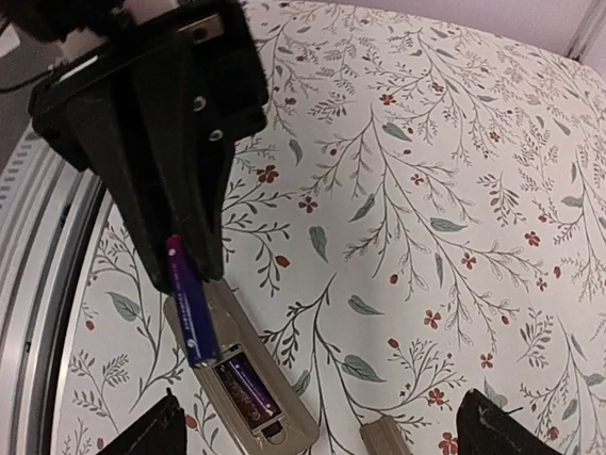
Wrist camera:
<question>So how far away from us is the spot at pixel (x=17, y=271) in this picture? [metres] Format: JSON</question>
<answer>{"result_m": 0.249}</answer>
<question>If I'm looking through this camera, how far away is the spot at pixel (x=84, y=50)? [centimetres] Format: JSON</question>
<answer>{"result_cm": 11.9}</answer>
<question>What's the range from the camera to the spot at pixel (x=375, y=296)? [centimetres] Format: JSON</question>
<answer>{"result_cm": 25.9}</answer>
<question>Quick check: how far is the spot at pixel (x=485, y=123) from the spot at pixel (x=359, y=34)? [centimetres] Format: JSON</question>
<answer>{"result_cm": 20.7}</answer>
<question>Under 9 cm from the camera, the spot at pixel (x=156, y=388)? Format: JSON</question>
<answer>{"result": false}</answer>
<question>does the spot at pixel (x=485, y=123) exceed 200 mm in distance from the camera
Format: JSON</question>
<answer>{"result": true}</answer>
